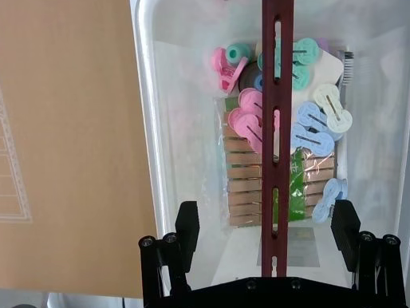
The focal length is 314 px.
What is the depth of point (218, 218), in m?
0.37
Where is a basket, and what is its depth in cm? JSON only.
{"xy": [146, 106], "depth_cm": 22.6}
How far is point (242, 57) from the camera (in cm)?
32.0
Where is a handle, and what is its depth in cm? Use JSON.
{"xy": [274, 106], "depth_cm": 18.2}
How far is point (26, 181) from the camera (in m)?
0.47
